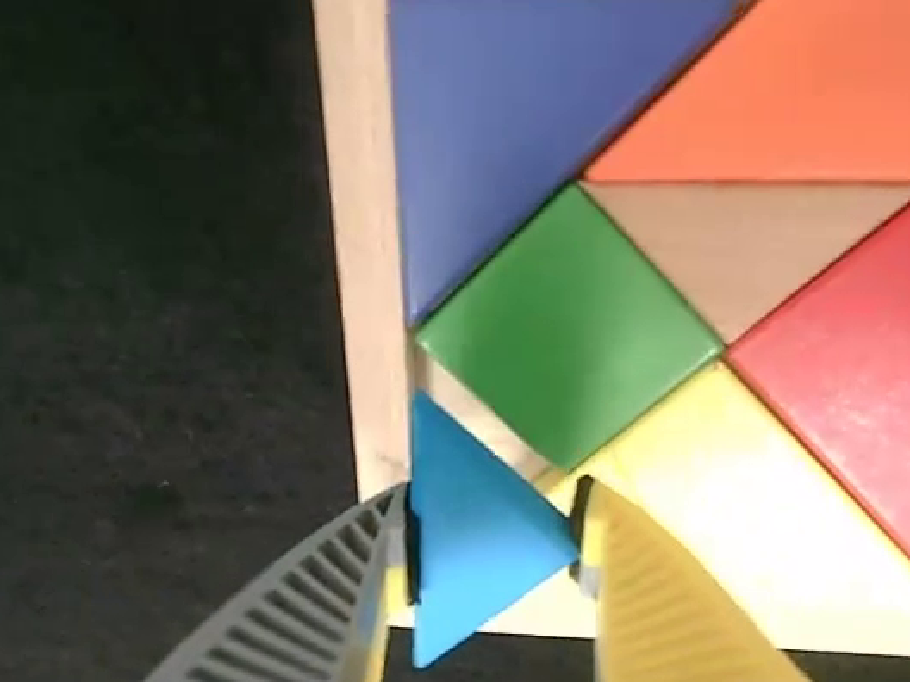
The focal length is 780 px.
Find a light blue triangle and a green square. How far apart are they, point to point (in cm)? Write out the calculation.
Light blue triangle: at (469, 538), depth ≈ 11.4 cm
Green square: at (567, 324), depth ≈ 12.5 cm
Difference across the image ≈ 3.6 cm
Depth difference = 12.5 − 11.4 = 1.1 cm
Distance = √(difference across the image² + depth difference²) = √(3.6² + 1.1²) = 3.8 cm
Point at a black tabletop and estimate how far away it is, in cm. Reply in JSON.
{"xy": [152, 331], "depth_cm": 13.9}
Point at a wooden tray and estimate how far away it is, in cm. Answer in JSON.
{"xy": [343, 245], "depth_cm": 12.4}
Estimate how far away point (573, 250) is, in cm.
12.0
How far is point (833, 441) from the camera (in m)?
0.13
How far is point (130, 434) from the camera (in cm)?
15.1
